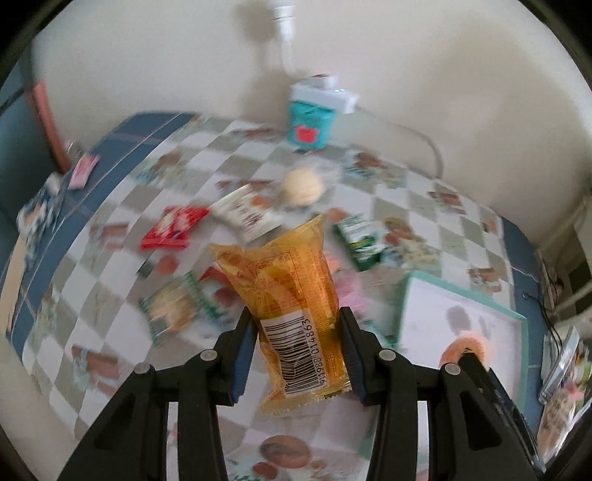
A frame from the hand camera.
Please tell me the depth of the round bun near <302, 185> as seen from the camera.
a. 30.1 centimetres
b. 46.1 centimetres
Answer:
a. 30.1 centimetres
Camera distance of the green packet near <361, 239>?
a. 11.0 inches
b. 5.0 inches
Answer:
a. 11.0 inches
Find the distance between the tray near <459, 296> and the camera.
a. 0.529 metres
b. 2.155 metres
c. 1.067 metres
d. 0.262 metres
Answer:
d. 0.262 metres
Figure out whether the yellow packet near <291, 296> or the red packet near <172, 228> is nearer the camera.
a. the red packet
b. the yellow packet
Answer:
b. the yellow packet
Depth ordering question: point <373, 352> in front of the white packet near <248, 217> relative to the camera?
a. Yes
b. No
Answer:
a. Yes
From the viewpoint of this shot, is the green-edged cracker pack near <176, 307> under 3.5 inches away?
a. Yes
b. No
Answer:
b. No
